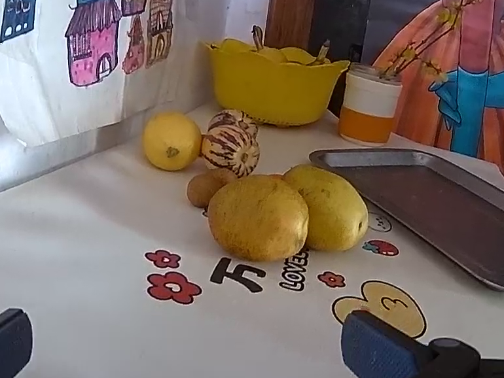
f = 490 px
If the image's left-right axis were reversed, which side of the yellow fruit at pixel (337, 207) would the lemon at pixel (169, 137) be on: left or right?
Answer:
right
If the picture were rotated 90 degrees to the left, would the lemon sit below or above the orange-and-white cup?
Answer:
below
Suppose you tipped the photo onto its side so its top edge faced right. Which of the yellow fruit at pixel (337, 207) or the lemon would sit nearer the right edge?
Answer:
the lemon
Ranking the objects by how close they appear to the image's bottom edge, closest first, does the yellow fruit at pixel (337, 207) rank above the lemon?
Answer:
yes
Dragging both straight at the camera, does the orange-and-white cup reach it after the lemon?
Answer:
yes
With pixel columns counted from the left edge, is the orange-and-white cup's column minus the centre column positive or negative?
Answer:
positive
